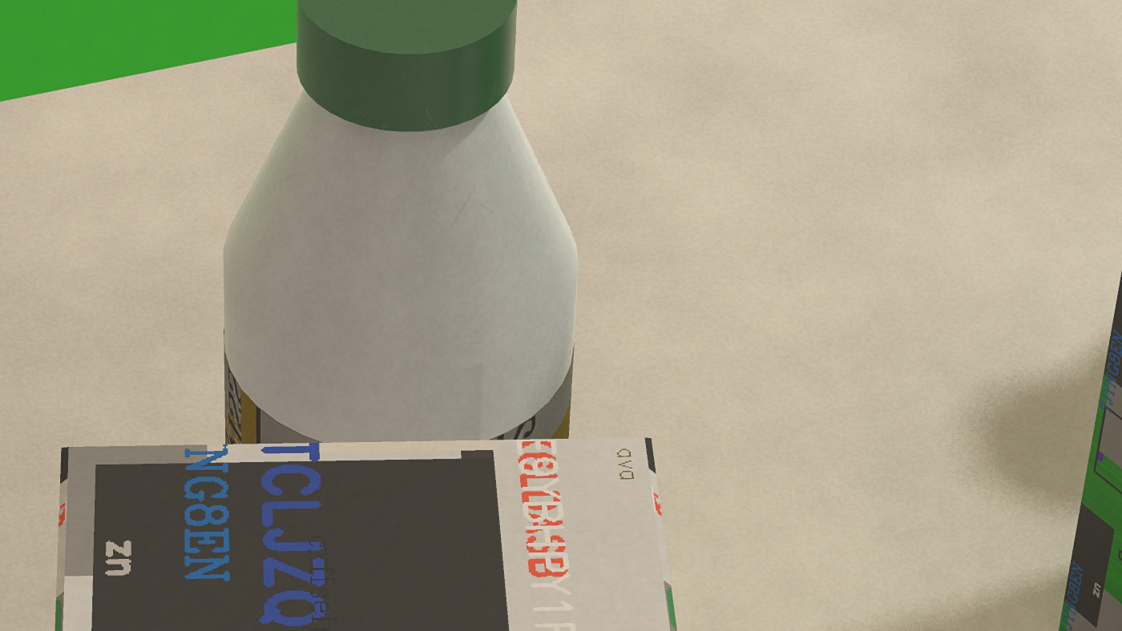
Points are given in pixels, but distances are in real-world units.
### Please determine how far apart the point at column 426, row 523 and the point at column 304, row 194 are.
160 mm.

### Distance, the point at column 381, row 616 to the point at column 219, row 595?
16 mm.

### What's the z-distance of the point at column 219, row 595 from the camera?
381 mm.

### Is the point at column 304, row 194 in excess of 910 mm from the lens? Yes or no?
No.

### Under 200 mm from the camera, the point at column 381, row 616? Yes or no?
No.

